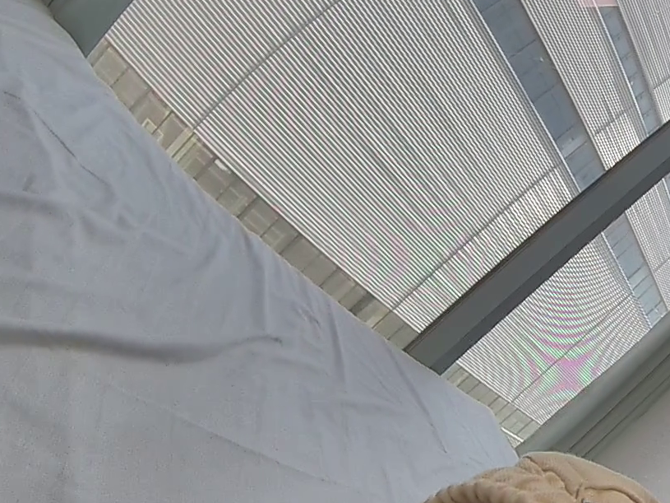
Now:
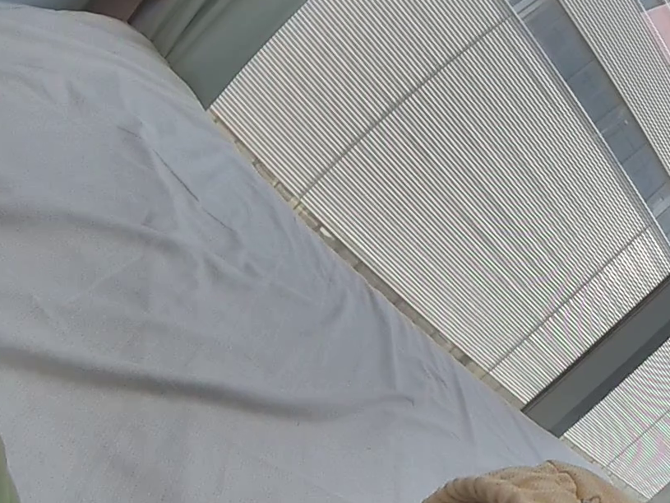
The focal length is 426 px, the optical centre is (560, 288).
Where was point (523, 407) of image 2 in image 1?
[412, 339]
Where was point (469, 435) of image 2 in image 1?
[340, 373]
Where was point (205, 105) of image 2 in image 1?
[87, 50]
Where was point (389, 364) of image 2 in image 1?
[260, 306]
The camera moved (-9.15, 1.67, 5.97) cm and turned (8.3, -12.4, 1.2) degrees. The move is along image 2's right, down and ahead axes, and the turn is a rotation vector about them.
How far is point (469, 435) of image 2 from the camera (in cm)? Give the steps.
Same point in image 1: (340, 373)
Lens distortion: too large to triangulate
Depth by eye ≈ 80.8 cm
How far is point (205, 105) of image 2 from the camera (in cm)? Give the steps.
Same point in image 1: (87, 50)
Lens distortion: too large to triangulate
Depth by eye ≈ 73.5 cm
